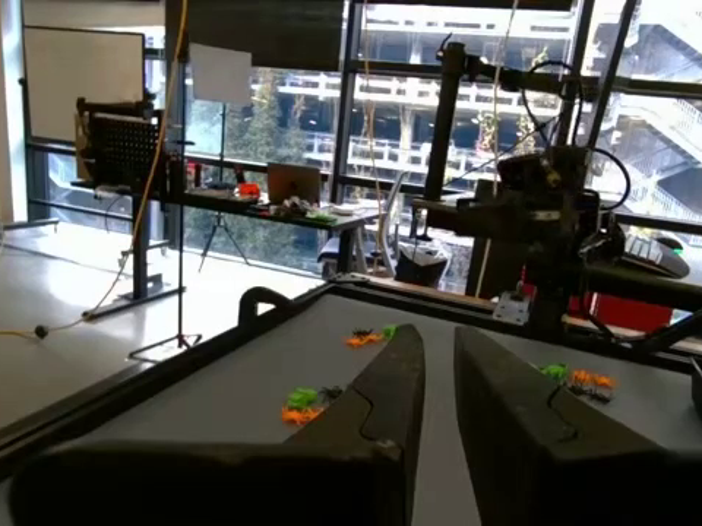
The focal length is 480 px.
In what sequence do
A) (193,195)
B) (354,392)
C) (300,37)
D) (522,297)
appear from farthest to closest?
(300,37) → (193,195) → (522,297) → (354,392)

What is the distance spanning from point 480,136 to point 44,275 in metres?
2.885

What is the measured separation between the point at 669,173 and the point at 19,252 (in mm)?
4508

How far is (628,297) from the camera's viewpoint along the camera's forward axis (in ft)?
3.192

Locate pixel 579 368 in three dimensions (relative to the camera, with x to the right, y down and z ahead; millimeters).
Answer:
(310, 144, 620)

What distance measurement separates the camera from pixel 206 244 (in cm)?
369.3

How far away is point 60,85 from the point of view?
11.579 feet

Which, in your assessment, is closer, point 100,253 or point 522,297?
point 522,297

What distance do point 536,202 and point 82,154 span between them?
93.23 inches

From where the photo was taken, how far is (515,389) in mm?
70

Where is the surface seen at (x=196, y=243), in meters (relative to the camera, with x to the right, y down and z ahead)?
(-1.183, -0.151, 3.732)

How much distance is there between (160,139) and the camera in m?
2.128

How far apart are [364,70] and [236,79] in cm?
87.0

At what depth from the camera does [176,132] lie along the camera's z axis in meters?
2.208

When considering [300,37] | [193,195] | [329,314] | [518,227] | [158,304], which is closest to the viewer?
[518,227]

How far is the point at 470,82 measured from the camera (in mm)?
1153

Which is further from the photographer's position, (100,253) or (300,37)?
(100,253)

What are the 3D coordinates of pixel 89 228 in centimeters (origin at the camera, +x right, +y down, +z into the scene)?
(-199.5, -26.2, 374.5)

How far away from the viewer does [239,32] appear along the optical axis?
3.249 metres

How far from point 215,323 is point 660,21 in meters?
3.148

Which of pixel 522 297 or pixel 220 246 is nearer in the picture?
pixel 522 297

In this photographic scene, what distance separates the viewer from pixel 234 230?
11.950 ft

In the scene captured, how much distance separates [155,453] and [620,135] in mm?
3485
